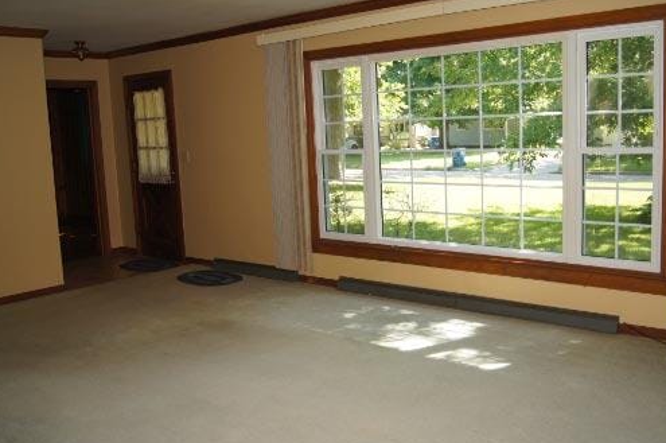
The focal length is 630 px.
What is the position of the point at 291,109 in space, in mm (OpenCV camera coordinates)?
(-409, -1101, 6259)

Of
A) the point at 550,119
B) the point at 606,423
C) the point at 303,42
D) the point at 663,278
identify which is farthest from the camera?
the point at 550,119

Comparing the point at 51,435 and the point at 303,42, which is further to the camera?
the point at 303,42

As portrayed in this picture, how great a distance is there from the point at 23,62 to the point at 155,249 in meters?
2.74

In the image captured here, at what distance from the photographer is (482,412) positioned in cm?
333

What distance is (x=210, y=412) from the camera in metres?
3.52

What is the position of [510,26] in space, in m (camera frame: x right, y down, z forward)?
(1.35, -1.49, 4.77)

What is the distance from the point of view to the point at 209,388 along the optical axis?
3.86m

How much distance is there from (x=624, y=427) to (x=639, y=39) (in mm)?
2650

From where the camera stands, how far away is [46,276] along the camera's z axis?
659 cm

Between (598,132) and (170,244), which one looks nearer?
(598,132)

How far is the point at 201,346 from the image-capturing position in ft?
15.2

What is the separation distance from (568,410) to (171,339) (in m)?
2.88

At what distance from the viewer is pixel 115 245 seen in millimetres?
8616

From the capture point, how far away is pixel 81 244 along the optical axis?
351 inches

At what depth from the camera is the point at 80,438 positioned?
331 cm

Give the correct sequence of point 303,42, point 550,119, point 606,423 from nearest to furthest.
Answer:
point 606,423 → point 303,42 → point 550,119

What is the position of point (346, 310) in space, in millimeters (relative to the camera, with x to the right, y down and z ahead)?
(116, 752, 5366)

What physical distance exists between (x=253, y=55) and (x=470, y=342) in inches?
150

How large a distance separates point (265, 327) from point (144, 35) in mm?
3799

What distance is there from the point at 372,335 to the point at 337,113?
244 centimetres

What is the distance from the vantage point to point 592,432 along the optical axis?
3.04 meters
